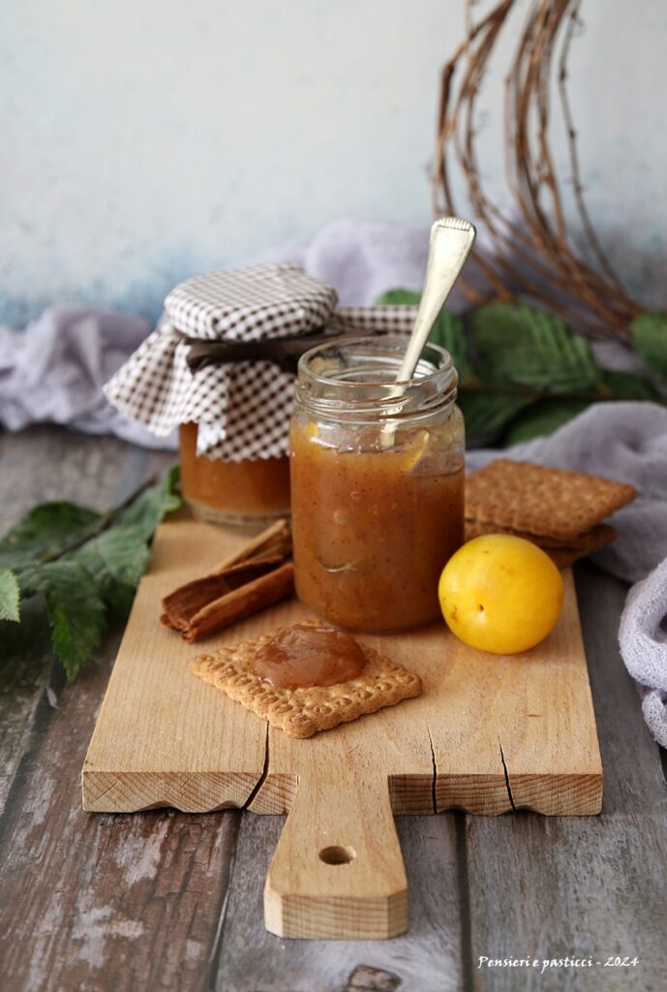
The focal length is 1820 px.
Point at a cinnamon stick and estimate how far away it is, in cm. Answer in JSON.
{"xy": [234, 586], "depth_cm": 70.9}
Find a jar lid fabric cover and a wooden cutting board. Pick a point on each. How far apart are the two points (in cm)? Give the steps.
Jar lid fabric cover: pixel (241, 385), depth ~ 73.6 cm
Wooden cutting board: pixel (344, 765), depth ~ 59.9 cm
Offset across the image ~ 13.9 cm
Depth offset = 73.6 - 59.9 = 13.7 cm
Distance = sqrt(offset across the image**2 + depth offset**2) = sqrt(13.9**2 + 13.7**2) = 19.5 cm
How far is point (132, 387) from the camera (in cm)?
75.7
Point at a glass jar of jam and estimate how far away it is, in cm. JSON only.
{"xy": [376, 483], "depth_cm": 65.3}
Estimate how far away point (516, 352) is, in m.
0.881
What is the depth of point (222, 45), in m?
0.901
